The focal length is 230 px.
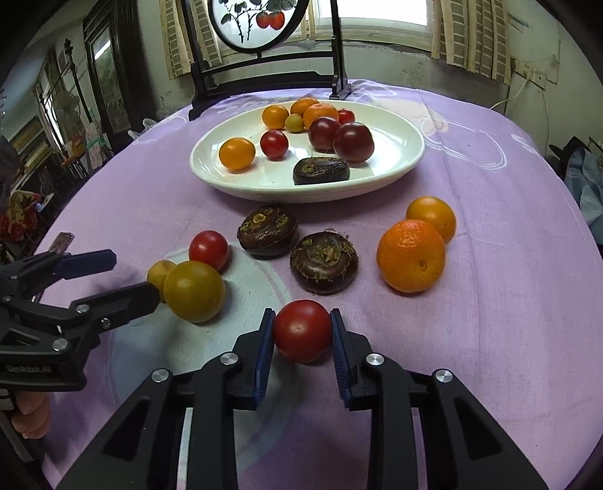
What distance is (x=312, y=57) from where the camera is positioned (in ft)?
1.077

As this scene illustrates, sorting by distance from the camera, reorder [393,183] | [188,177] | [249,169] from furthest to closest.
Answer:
[188,177] > [249,169] > [393,183]

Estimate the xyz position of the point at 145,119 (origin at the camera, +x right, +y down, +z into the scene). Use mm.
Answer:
(-829, -724, 852)

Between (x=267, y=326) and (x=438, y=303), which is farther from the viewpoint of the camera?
(x=438, y=303)

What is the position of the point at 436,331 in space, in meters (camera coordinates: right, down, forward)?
(0.080, 0.045, 0.117)

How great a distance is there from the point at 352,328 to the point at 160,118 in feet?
5.700

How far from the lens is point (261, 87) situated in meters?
0.413

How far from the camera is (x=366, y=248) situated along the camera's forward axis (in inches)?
6.30

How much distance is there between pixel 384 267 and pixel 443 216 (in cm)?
5.8

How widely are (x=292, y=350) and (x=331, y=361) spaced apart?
0.028 m

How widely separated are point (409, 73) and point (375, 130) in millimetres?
838

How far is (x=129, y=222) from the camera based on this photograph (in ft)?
0.706

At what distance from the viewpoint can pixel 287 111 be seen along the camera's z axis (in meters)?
0.275

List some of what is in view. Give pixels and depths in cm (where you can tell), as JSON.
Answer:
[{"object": "white plate", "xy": [399, 150], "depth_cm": 21.9}, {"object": "purple cloth", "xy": [508, 301]}, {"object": "red tomato", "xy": [302, 330], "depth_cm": 10.2}]

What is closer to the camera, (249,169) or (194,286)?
(194,286)

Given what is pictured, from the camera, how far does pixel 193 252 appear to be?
146 millimetres

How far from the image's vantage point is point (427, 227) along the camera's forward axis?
120 mm

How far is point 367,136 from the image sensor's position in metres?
0.190
